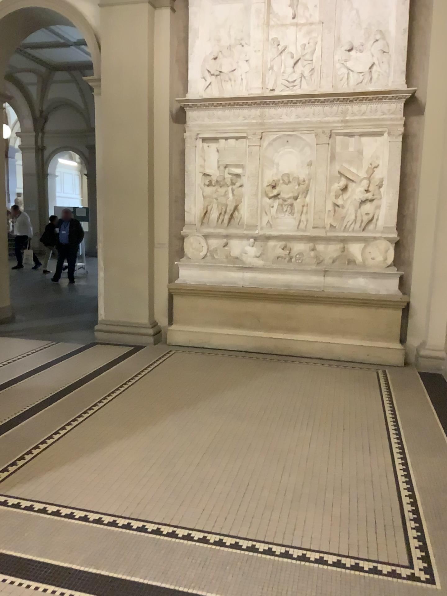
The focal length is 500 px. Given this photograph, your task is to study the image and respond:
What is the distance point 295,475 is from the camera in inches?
120

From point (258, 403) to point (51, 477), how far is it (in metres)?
1.84

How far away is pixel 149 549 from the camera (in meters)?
2.33

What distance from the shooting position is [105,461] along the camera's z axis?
10.3 ft

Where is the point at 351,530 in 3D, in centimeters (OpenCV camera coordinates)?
(64, 118, 250)

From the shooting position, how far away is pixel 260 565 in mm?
2250

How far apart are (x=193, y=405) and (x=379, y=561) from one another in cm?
211

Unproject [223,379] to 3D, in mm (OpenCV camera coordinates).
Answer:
(-9, 799, 4781)

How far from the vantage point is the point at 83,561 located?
2.24 m

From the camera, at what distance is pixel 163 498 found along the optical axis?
2.75m

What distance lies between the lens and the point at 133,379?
4.67 meters

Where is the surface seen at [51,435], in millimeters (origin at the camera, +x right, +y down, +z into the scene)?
(-1207, 970, 3473)

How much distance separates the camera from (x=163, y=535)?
2.44 metres

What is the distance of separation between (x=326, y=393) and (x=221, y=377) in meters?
1.02

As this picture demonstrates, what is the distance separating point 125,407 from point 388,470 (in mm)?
2040

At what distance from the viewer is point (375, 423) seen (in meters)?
3.82

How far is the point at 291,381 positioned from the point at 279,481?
6.09 feet
